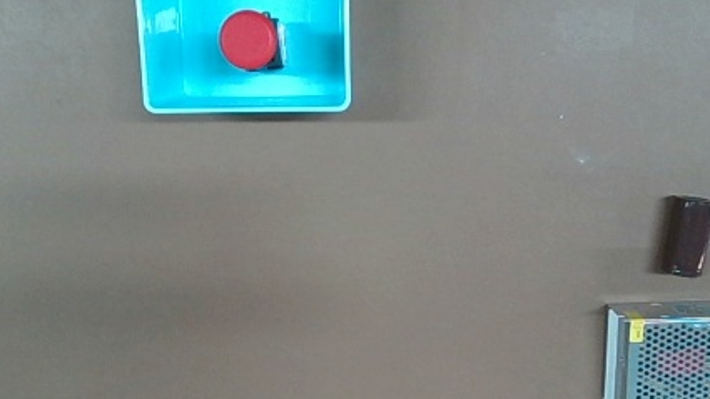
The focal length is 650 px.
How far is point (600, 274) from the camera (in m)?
0.536
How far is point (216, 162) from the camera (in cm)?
52.7
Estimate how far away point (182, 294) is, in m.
0.553
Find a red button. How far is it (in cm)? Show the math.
Pixel: (248, 34)
Opposite edges: (219, 40), (278, 40)
Size in pixels = 278 - 219 = 59 px
Real size ≈ 3.9 cm
Depth = focal length · real size / size in pixels = 650 · 3.9 / 59 = 43.0 cm
